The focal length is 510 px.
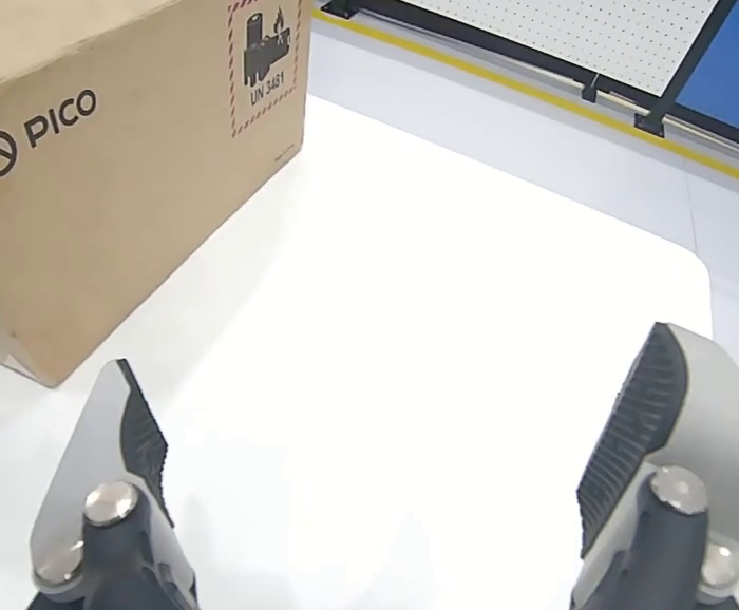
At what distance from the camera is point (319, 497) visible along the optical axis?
27.8cm

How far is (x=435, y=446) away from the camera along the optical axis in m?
0.305

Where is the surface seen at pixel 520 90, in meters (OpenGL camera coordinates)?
(0.639, 0.898, -2.138)

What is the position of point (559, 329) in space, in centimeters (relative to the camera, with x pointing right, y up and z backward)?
(14.1, -2.4, -37.6)

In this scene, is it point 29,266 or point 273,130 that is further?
point 273,130

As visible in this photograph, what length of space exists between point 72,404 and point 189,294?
0.309 ft

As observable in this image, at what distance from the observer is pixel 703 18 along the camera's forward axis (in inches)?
74.32

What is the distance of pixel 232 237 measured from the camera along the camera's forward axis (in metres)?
0.388

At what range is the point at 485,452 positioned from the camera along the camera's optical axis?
0.307 meters

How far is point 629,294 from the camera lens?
41.0 cm

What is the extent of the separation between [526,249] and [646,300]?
11.0 centimetres

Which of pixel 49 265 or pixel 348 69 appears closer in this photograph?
pixel 49 265

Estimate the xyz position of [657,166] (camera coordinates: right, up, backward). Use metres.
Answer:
(1.137, 0.533, -1.933)

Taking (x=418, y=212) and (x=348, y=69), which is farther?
(x=348, y=69)

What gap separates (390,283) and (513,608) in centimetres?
22.0

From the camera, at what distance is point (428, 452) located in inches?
11.89

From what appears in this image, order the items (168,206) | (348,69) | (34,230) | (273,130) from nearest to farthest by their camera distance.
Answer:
(34,230) → (168,206) → (273,130) → (348,69)

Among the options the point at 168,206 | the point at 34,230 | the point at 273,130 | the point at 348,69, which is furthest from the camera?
the point at 348,69

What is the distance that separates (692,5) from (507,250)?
218.1cm

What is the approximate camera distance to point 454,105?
1.937m

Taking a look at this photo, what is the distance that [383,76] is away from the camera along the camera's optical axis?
1989 millimetres

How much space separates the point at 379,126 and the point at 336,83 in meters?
1.520

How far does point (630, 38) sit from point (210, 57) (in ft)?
7.618
